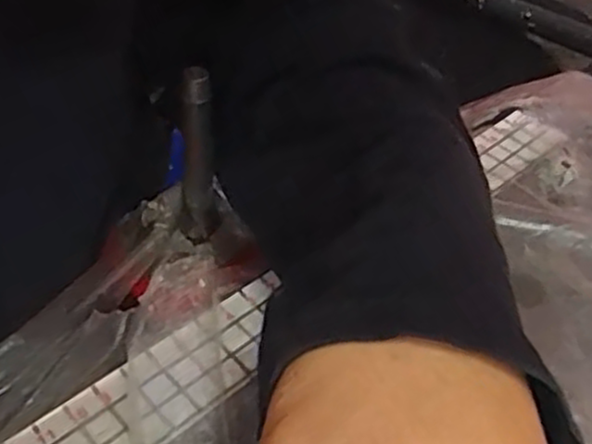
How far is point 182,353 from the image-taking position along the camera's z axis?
0.251m

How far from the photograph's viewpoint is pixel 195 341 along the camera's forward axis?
0.833 ft

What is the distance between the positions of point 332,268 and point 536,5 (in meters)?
0.636

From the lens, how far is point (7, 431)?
223mm

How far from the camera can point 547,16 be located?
714mm

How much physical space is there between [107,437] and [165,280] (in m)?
0.050

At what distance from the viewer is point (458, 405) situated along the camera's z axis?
0.148m

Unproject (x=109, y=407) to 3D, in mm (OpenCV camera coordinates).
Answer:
(-57, 56, 234)

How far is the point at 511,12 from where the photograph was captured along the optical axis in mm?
741

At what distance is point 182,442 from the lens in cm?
21.2

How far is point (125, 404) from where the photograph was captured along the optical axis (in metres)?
0.234

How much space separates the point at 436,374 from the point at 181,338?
123 mm

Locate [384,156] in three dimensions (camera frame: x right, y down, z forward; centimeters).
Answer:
(2.7, -2.0, 21.8)

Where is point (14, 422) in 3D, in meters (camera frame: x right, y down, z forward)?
(-0.082, 0.058, 0.225)

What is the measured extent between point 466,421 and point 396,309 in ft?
0.100

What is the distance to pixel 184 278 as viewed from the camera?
0.245 m

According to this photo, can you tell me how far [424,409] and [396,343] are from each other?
1.4 cm
